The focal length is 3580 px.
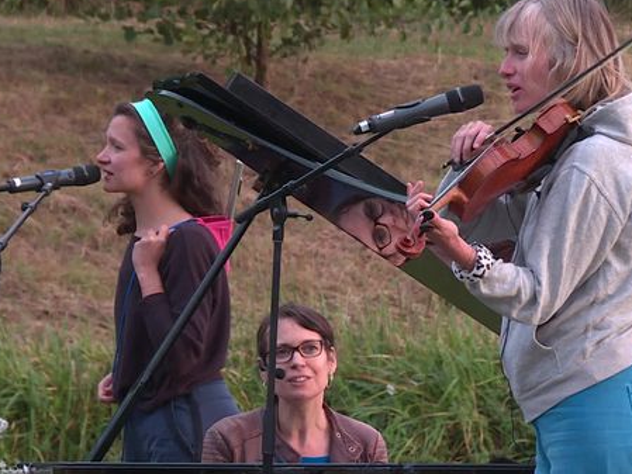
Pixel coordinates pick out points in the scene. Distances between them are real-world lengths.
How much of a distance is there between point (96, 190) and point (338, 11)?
1.75 metres

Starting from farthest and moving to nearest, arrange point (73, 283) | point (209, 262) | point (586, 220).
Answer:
point (73, 283) > point (209, 262) > point (586, 220)

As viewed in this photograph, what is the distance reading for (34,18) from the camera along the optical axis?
29.0 metres

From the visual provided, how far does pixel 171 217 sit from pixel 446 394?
4056mm

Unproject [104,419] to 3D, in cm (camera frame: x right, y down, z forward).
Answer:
(-83, 72, 1401)

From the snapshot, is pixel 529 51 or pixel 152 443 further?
pixel 152 443

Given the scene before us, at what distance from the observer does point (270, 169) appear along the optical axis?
746 centimetres

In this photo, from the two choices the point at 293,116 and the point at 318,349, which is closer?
the point at 293,116

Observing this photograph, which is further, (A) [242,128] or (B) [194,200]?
(B) [194,200]

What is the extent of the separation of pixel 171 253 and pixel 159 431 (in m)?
0.49

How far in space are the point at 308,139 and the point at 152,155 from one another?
2894 millimetres

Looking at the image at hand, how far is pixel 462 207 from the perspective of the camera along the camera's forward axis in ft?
22.4

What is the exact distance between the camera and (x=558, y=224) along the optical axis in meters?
6.82

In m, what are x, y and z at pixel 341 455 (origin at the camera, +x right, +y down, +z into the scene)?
(0.07, 0.59, 9.63)

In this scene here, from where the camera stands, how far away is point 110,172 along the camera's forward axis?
397 inches

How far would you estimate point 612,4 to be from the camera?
1408 inches

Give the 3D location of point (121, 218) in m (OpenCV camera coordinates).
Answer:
(-0.58, -0.05, 10.66)

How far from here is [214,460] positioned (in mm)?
9380

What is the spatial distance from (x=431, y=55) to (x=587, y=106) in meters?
19.1

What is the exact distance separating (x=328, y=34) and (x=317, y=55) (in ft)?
0.73

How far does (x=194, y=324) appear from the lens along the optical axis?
9.80 m

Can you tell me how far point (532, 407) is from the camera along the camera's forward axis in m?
7.08

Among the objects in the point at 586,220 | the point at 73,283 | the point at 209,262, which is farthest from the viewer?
the point at 73,283
